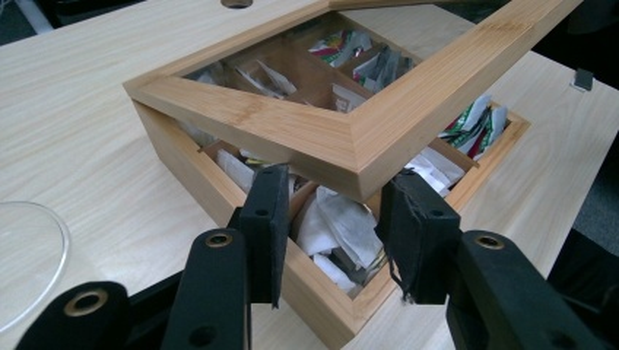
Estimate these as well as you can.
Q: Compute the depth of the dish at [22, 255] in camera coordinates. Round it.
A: about 7 in
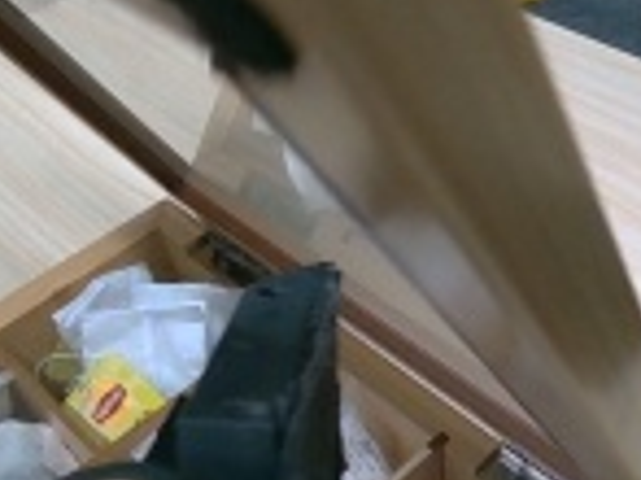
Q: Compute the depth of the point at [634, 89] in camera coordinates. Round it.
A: about 19 in
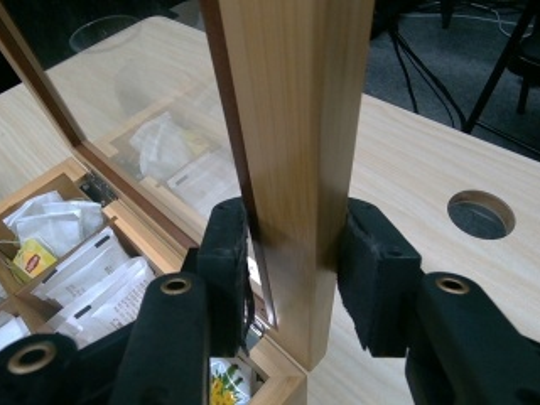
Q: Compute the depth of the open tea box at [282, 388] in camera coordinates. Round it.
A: about 6 in
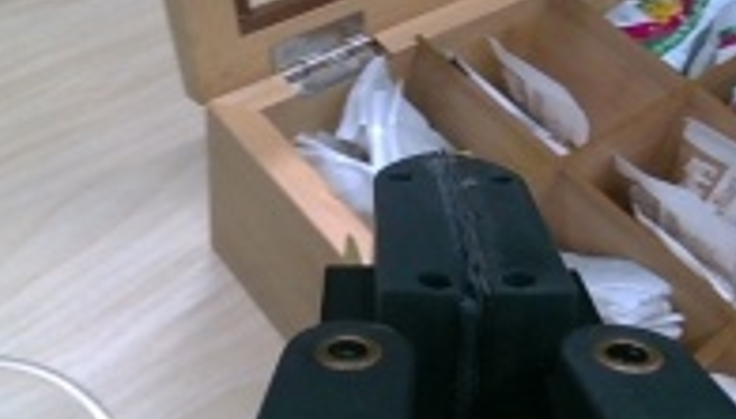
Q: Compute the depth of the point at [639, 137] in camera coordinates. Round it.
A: about 11 in
